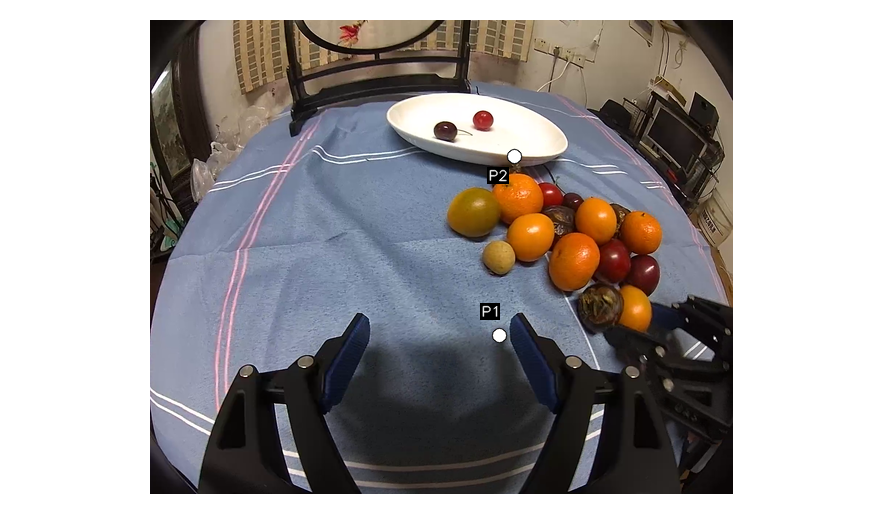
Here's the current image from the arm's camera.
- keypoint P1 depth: 131 mm
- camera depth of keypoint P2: 191 mm
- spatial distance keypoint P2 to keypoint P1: 162 mm
